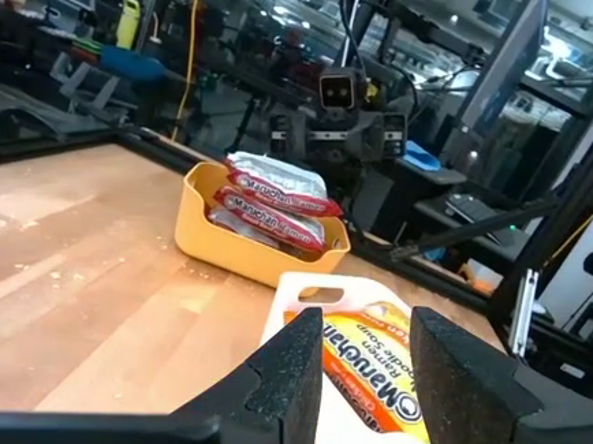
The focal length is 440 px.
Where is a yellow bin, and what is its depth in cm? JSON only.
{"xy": [205, 241], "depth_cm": 49.0}
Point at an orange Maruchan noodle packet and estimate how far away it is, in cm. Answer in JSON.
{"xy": [366, 343], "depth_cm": 33.7}
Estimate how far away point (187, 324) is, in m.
0.395
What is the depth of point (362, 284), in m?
0.453
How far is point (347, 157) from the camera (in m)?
0.598
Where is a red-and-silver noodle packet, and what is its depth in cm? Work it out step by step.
Position in the image: (272, 181)
Edge pixels: (229, 168), (337, 204)
Size in the image = √((337 − 229)² + (204 − 168)²) = 114 px
Physical size ≈ 13.3 cm
Distance = focal length × physical size / size in the image = 440 × 13.3 / 114 = 51.3 cm
